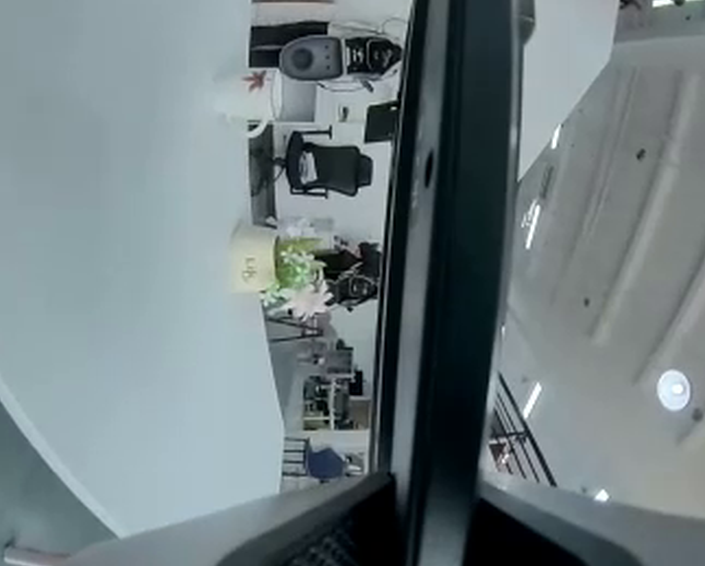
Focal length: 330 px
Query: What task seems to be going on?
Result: Unclear, perhaps handling a long dark object
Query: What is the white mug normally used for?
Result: Holding drinks
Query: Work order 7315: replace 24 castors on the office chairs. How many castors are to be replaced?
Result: 24 castors
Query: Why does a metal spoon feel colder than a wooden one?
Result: Metal conducts heat away from your hand faster than wood does.
Query: Estimate the camera's range to pixel (605, 99). Round it.
Result: 4.9 metres
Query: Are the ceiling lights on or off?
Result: On
